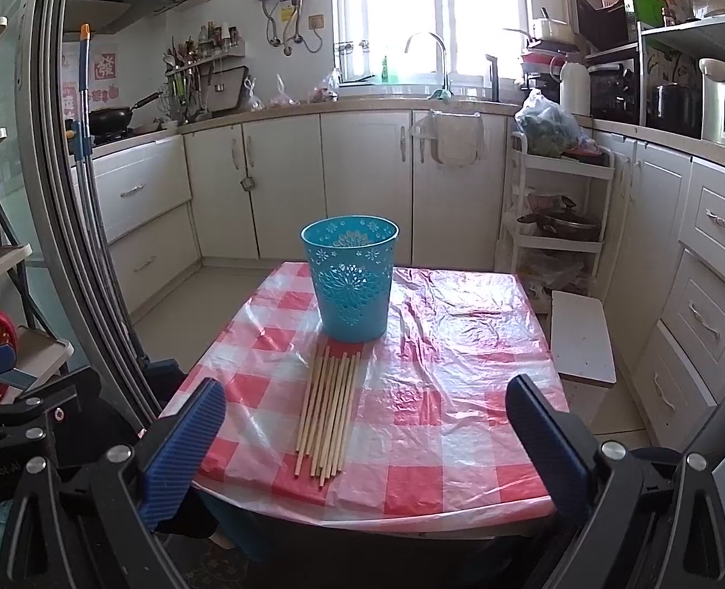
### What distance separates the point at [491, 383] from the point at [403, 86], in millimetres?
1713mm

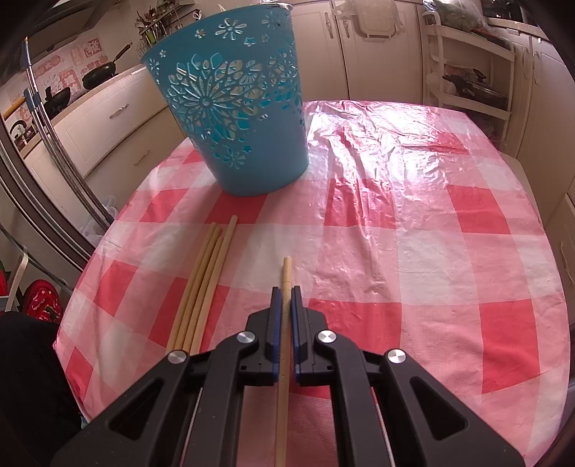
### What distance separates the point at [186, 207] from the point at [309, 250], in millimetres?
147mm

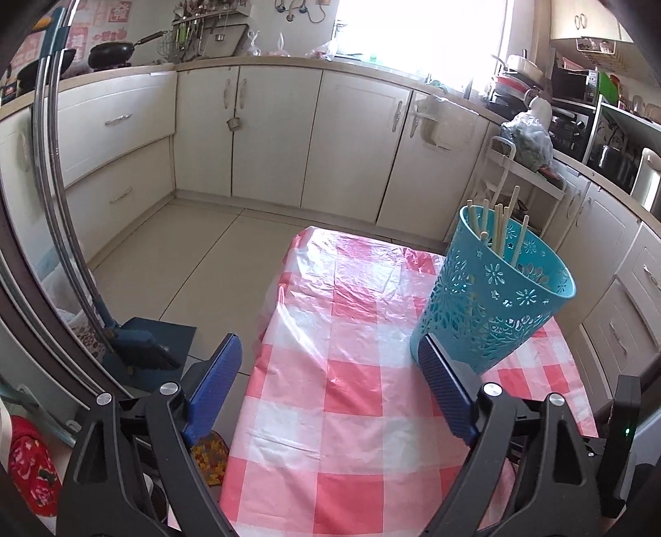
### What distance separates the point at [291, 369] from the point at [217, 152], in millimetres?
1172mm

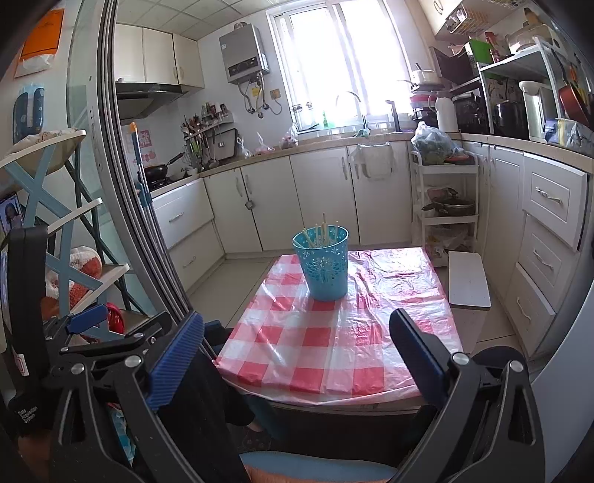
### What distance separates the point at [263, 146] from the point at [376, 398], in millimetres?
1732mm

